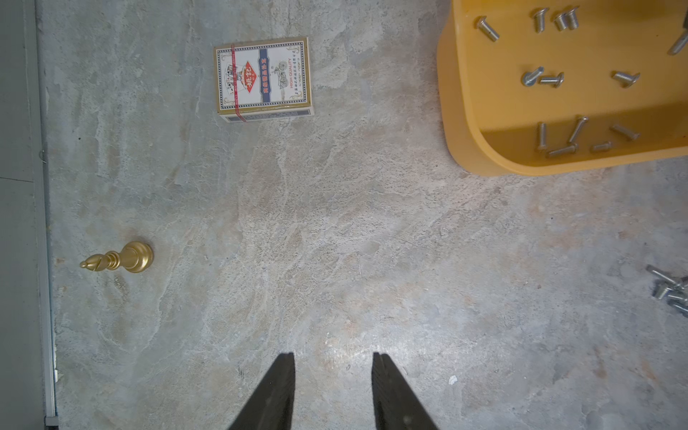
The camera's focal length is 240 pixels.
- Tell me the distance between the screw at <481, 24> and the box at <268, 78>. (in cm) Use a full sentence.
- The direct distance between the screw at <481, 24> and the box at <268, 78> works out to 19.6 cm.
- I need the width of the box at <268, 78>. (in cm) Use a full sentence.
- The width across the box at <268, 78> works out to 8.4 cm.
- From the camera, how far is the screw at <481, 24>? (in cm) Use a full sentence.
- As far as I can tell, the screw at <481, 24> is 21.6 cm from the camera.
